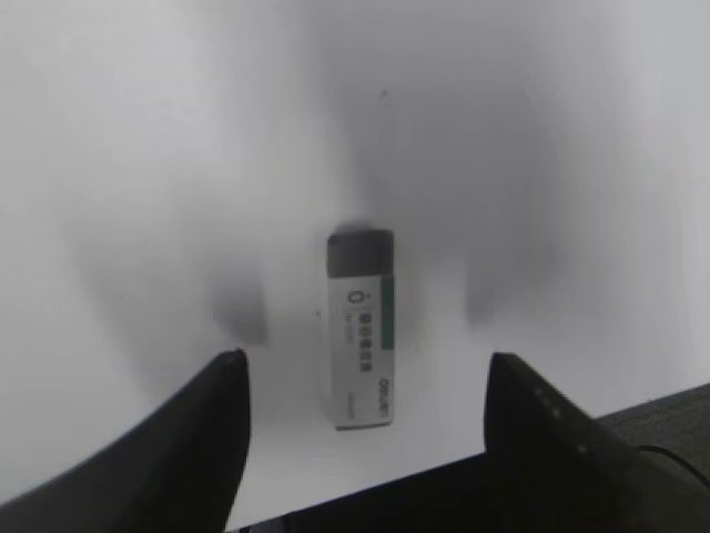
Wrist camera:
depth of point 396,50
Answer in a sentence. It's about 11.2 cm away.
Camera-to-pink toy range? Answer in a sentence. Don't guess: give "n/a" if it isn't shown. n/a
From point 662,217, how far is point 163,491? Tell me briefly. About 12.8 cm.
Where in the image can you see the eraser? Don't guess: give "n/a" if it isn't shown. 361,327
